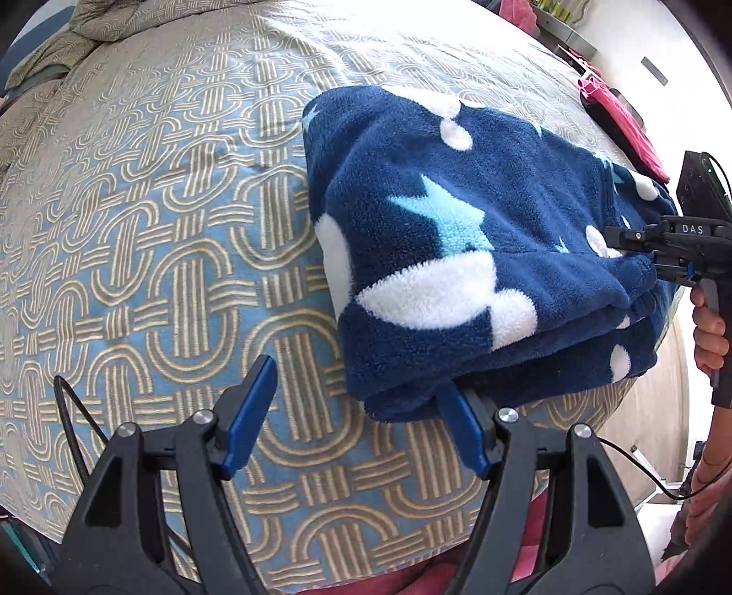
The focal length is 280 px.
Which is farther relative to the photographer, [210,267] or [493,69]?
[493,69]

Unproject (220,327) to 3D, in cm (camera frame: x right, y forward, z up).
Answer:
(-7.7, 14.9, -2.0)

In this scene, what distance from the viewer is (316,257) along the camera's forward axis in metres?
0.169

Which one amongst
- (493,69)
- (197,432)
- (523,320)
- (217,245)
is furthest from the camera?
(493,69)

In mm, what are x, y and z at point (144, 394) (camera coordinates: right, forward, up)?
(-127, 128, -62)

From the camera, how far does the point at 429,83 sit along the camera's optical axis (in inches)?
10.60

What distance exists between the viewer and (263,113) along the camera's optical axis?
225mm

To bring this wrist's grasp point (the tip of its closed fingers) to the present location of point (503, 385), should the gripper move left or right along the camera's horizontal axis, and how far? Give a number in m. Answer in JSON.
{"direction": "right", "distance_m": 0.076}

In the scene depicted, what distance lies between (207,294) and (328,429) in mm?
105

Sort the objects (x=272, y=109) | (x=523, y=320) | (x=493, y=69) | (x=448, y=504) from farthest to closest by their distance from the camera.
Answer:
(x=493, y=69)
(x=272, y=109)
(x=448, y=504)
(x=523, y=320)

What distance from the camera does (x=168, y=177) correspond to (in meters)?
0.185

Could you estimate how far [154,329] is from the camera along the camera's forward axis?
0.143 m

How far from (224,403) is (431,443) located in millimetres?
113

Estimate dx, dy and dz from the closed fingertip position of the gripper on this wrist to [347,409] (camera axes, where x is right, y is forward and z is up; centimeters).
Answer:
(-0.4, 1.0, -2.7)

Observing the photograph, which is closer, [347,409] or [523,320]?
[523,320]

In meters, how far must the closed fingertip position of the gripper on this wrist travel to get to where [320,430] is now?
0.042

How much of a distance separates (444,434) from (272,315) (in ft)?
0.390

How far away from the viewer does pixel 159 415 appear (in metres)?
0.126

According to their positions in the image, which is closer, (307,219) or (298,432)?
(298,432)

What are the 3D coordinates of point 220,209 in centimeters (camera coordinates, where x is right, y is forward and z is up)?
(-9.2, 17.4, 5.7)

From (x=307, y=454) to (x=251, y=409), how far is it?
2.57 inches

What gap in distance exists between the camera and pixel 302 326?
15.4 cm

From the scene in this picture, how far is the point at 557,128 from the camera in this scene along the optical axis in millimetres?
278

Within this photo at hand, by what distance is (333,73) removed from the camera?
0.857 feet

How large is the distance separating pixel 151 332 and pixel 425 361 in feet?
0.519

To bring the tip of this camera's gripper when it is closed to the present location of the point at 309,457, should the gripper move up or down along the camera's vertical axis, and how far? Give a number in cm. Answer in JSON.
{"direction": "down", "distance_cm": 5.2}

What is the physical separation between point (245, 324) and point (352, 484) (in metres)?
0.107
